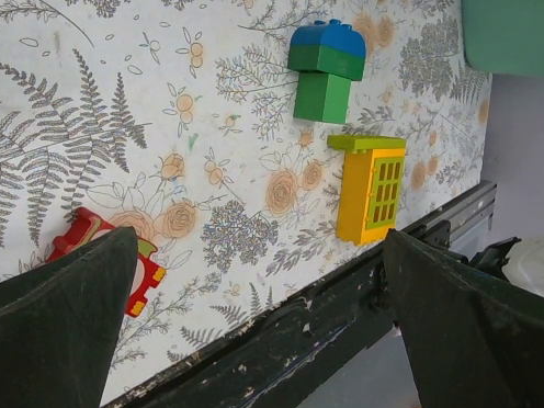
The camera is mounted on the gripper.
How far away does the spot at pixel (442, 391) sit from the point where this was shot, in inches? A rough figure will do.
That's 4 inches.
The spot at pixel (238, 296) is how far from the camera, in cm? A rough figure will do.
The camera is 37 centimetres from the spot at pixel (238, 296).
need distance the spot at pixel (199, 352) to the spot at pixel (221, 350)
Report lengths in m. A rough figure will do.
Somewhere around 0.03 metres.
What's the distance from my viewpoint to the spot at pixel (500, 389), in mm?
I'd say 78 millimetres.
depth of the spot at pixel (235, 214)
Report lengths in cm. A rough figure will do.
34 centimetres or so.
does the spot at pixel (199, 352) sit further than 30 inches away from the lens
no
